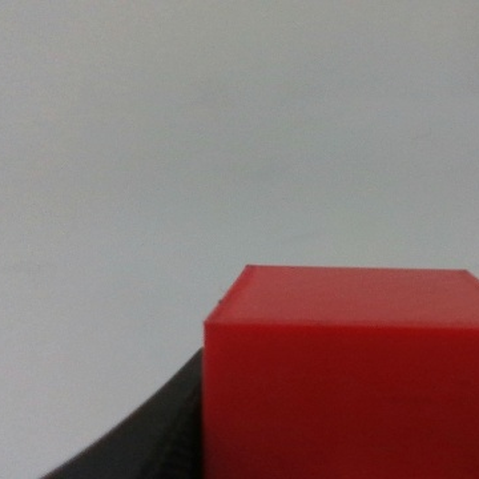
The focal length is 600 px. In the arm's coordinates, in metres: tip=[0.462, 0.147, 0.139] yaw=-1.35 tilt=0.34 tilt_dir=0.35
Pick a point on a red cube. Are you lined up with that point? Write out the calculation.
Red cube: at (375, 370)
Where the gripper would land: (358, 399)
Offset right in the picture: about 0.002 m
Offset up in the picture: about 0.011 m
Picture right, in the arm's axes = (cos(yaw), sin(yaw)) = (cos(-1.35), sin(-1.35)) = (0.219, -0.976)
Picture up, in the arm's axes = (-sin(yaw), cos(yaw)) = (0.976, 0.219)
Move = offset right * picture right + offset up * picture up = 0.002 * (0.219, -0.976) + 0.011 * (0.976, 0.219) = (0.011, 0.000) m
Target = tip + move = (0.462, 0.147) + (0.011, 0.000) = (0.473, 0.147) m
Length of the move = sqrt(0.011^2 + 0.000^2) = 0.011 m
Lined up (within 0.02 m)? 0.011 < 0.02, so yes
